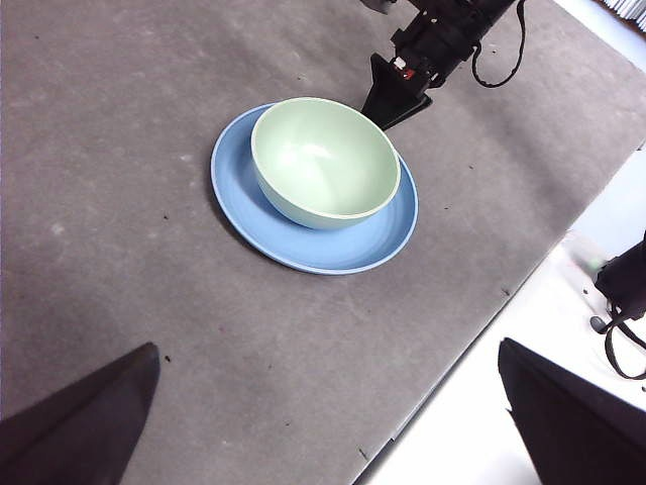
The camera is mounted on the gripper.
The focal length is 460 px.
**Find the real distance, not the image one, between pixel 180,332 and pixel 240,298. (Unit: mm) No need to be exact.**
They're about 54 mm apart.

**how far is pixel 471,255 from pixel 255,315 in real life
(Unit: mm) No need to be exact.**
The distance is about 235 mm.

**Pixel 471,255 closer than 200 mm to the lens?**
Nope.

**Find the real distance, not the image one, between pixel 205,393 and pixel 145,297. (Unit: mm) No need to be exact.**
They're about 87 mm apart.

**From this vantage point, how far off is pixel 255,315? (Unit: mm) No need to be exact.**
Looks like 371 mm.

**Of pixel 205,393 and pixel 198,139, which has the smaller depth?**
Pixel 205,393.

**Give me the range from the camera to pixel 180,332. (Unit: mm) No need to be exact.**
Its depth is about 346 mm.

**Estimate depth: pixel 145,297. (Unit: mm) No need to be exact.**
It's 352 mm away.

